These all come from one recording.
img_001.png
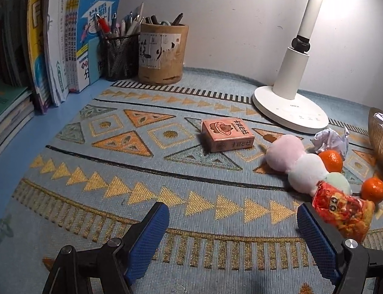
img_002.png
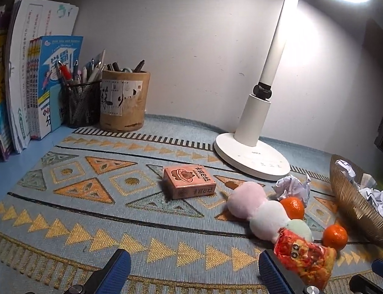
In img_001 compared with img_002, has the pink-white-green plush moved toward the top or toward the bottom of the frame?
Toward the top
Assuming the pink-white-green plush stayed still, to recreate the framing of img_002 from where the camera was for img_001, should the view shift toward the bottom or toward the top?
Toward the top
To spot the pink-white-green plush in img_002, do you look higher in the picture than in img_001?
No
